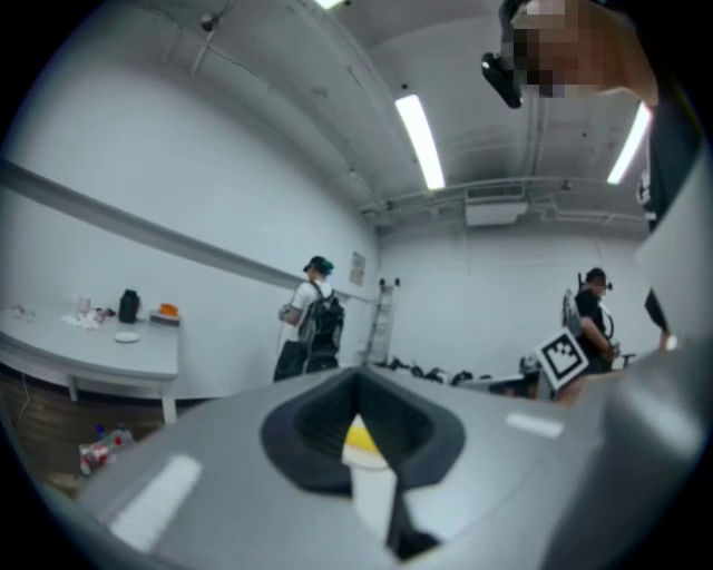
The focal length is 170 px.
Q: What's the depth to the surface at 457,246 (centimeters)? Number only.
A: 282.6
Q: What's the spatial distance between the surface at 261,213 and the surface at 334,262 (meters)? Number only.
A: 1.230
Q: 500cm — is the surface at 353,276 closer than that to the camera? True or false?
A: True.
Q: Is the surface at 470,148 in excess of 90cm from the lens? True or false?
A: True.
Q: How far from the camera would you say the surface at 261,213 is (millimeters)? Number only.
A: 1512
